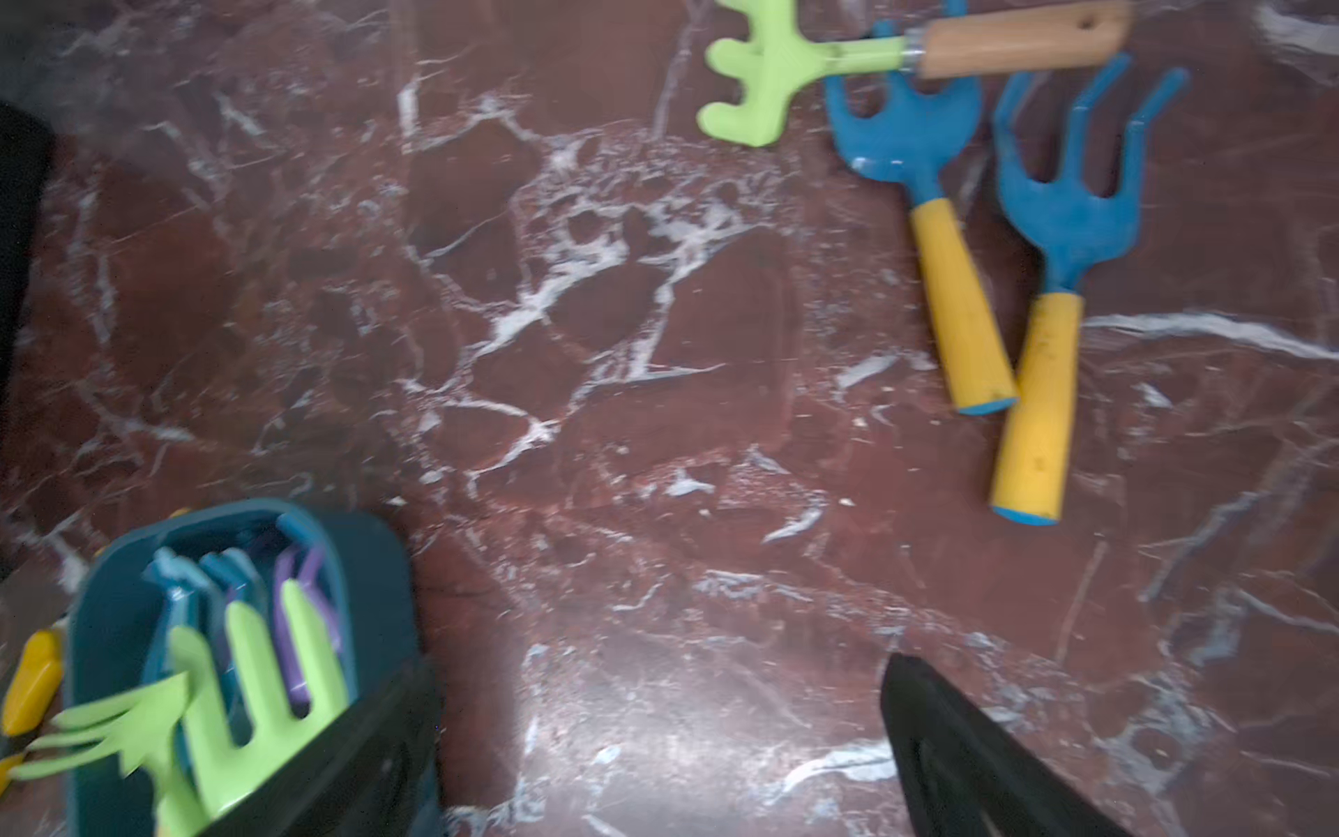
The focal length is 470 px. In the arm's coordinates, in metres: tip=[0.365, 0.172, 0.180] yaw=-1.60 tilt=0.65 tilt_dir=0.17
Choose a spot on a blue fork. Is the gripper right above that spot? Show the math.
Blue fork: at (905, 145)
Where the gripper would land: (706, 566)
Offset right in the picture ≈ 0.109 m
Offset up in the picture ≈ 0.206 m
Picture right, in the arm's axes = (cos(yaw), sin(yaw)) = (cos(-1.60), sin(-1.60)) = (-0.029, -1.000)
Picture up, in the arm's axes = (-sin(yaw), cos(yaw)) = (1.000, -0.029)
Move = offset right · picture right + offset up · picture up = 0.109 · (-0.029, -1.000) + 0.206 · (1.000, -0.029) = (0.203, -0.115) m
Target = tip + move = (0.365, 0.172) + (0.203, -0.115) = (0.568, 0.057) m
Length of the move = √(0.203² + (-0.115)²) = 0.233 m
Lined up (within 0.02 m)? 0.233 ≥ 0.02, so no
